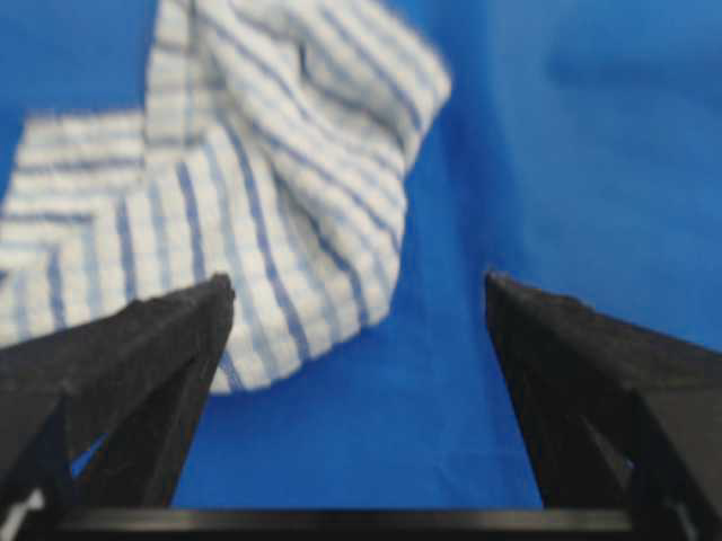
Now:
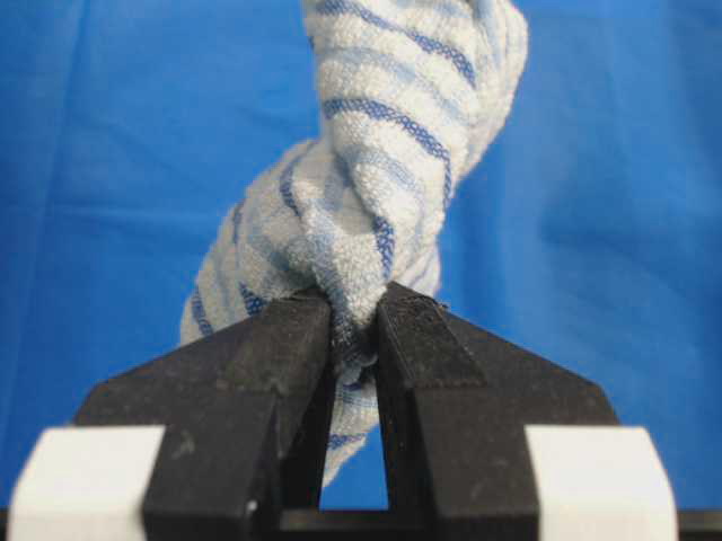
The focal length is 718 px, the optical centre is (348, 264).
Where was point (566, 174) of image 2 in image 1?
out of view
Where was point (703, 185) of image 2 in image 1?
out of view
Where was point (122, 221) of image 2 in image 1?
out of view
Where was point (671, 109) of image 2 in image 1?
out of view
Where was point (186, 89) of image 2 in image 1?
out of view
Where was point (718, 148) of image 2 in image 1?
out of view
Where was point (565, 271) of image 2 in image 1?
[584, 98]
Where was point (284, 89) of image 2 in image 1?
out of view
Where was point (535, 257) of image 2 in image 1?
[541, 85]
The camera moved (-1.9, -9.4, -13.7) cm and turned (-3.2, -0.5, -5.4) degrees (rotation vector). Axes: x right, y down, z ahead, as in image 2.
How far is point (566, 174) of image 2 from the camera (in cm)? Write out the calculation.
Match in image 1: out of view, so can't triangulate
Estimated depth ≈ 51.4 cm
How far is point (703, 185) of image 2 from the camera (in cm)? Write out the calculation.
Match in image 1: out of view, so can't triangulate
Estimated depth ≈ 51.8 cm
